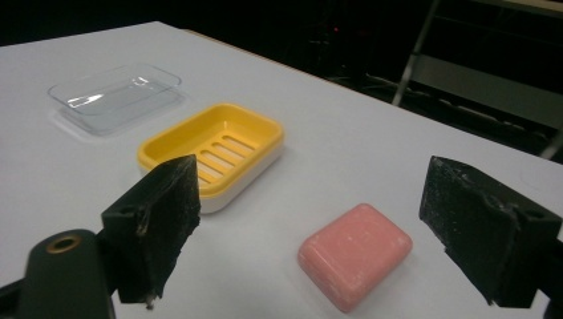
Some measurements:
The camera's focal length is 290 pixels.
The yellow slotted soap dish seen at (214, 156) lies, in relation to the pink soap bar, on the left side of it in the image.
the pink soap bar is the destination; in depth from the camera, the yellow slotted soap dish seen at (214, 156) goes closer
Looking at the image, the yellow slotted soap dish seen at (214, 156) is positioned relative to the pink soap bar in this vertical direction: up.
